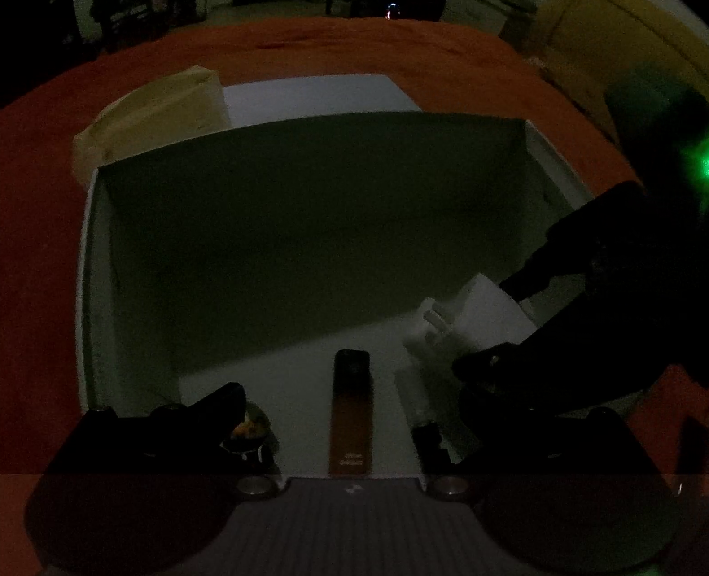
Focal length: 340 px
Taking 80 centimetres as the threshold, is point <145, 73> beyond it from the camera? no
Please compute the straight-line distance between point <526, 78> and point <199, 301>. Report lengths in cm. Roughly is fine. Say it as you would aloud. eighty-five centimetres
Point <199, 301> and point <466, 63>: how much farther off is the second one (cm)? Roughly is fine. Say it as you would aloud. thirty-three centimetres
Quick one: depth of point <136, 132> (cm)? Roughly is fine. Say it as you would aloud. twenty centimetres
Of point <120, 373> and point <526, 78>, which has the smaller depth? point <120, 373>
